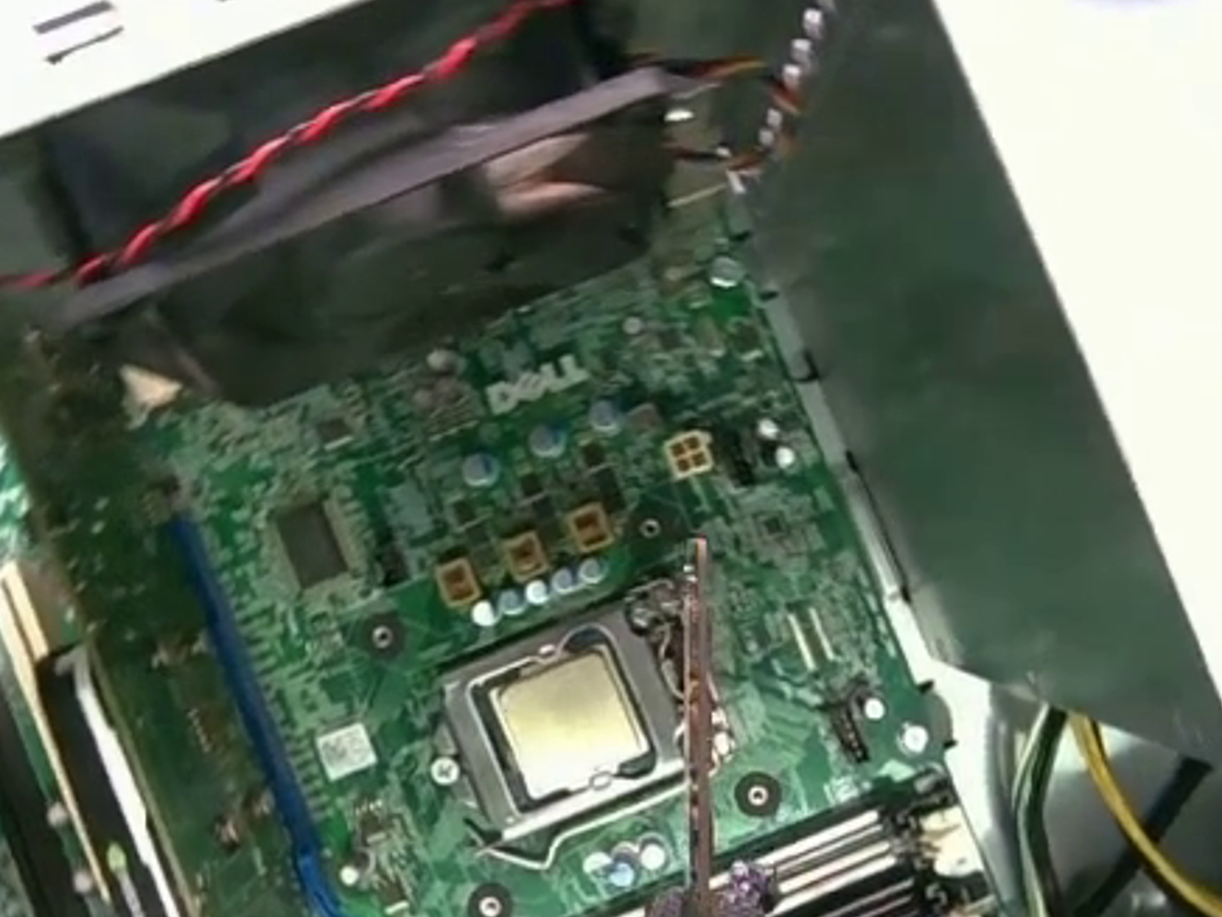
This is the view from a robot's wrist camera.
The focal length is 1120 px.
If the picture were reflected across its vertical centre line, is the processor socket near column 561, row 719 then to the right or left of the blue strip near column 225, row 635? left
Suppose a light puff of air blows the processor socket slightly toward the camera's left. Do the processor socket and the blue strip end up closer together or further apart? closer together
